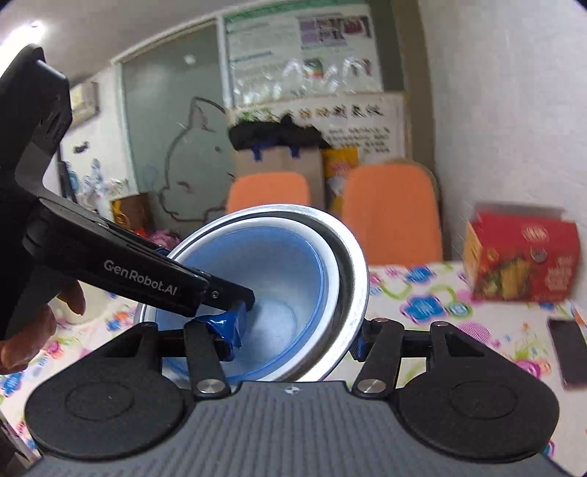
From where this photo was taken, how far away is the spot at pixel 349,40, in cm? It's about 109.5 centimeters away.
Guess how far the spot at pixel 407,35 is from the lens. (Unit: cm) Close to 101.3 centimeters.
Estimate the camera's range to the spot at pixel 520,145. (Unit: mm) Maybe 491 millimeters.
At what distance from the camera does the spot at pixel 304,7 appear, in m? The camera is 1.050 meters from the spot at pixel 304,7.
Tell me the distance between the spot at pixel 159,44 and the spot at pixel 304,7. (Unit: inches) I get 37.1 inches.
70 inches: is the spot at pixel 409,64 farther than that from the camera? no
